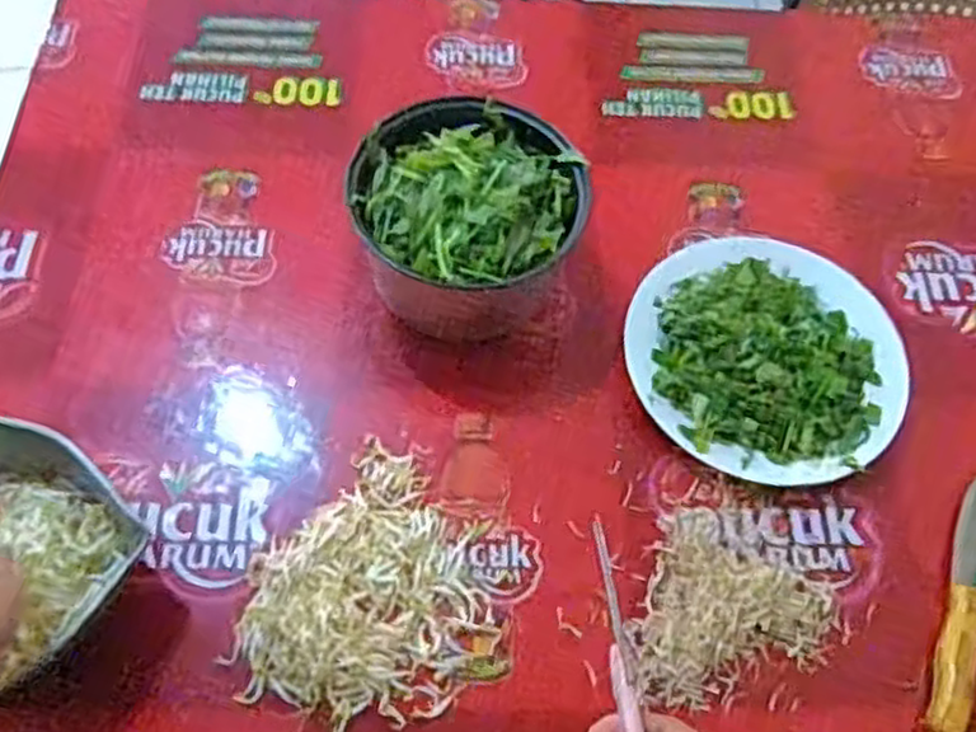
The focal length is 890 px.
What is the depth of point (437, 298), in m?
0.651
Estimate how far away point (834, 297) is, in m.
0.675
